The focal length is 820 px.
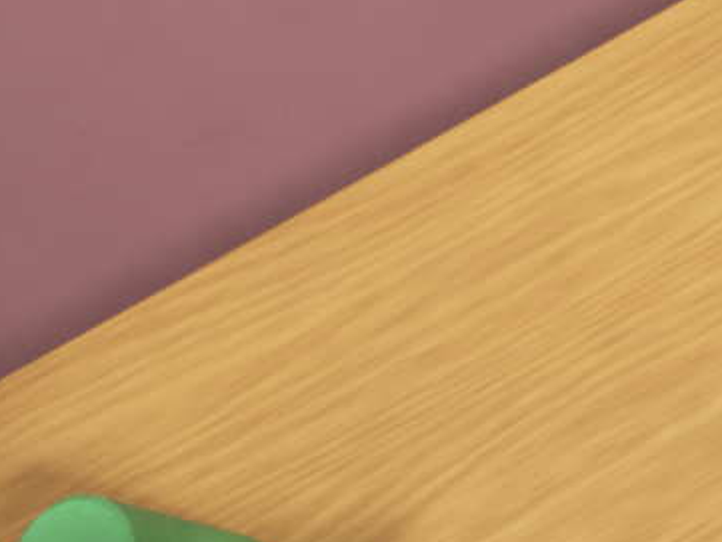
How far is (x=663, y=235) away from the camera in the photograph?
0.759ft

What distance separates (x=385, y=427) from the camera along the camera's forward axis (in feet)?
0.770

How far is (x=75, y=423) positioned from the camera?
0.874 feet

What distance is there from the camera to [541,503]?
213mm

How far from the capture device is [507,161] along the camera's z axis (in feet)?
0.844

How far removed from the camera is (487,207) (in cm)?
25.3

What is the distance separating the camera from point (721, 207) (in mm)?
229

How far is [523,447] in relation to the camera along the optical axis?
8.66 inches

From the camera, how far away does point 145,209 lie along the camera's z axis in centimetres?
53.9
